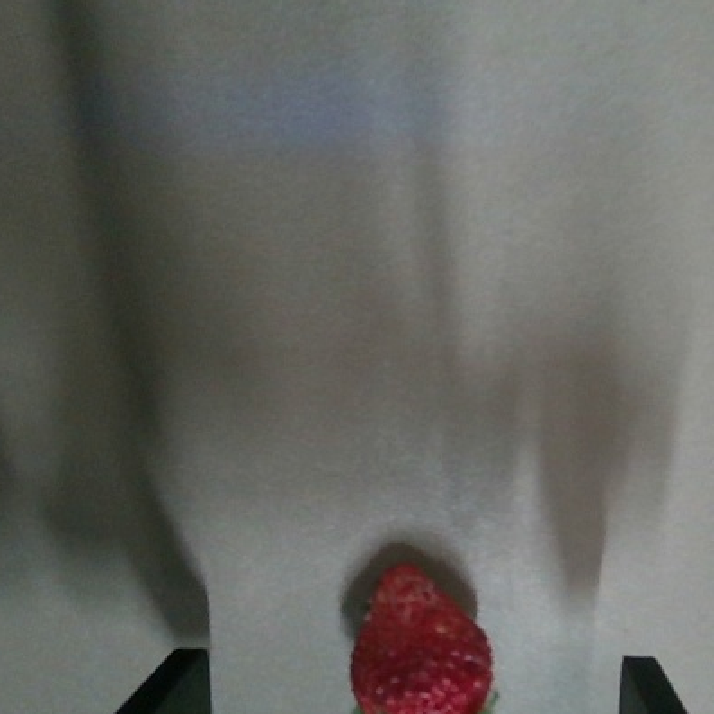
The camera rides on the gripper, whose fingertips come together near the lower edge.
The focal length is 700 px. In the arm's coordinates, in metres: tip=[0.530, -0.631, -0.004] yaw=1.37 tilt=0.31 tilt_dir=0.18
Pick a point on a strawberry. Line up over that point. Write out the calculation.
Strawberry: pixel (421, 659)
Where the gripper would land: (416, 688)
Error right in the picture ≈ 0.000 m
Error up in the picture ≈ 0.028 m
Picture right, in the arm's axes = (cos(yaw), sin(yaw)) = (cos(1.37), sin(1.37)) = (0.199, 0.980)
Picture up, in the arm's axes = (-sin(yaw), cos(yaw)) = (-0.980, 0.199)
Move = error right × picture right + error up × picture up = 0.000 × (0.199, 0.980) + 0.028 × (-0.980, 0.199) = (-0.027, 0.006) m
New position = tip + move = (0.530, -0.631) + (-0.027, 0.006) = (0.503, -0.625) m
Length of the move = √((-0.027)² + 0.006²) = 0.028 m
Lined up to begin with (within 0.02 m)? 0.028 ≥ 0.02, so no
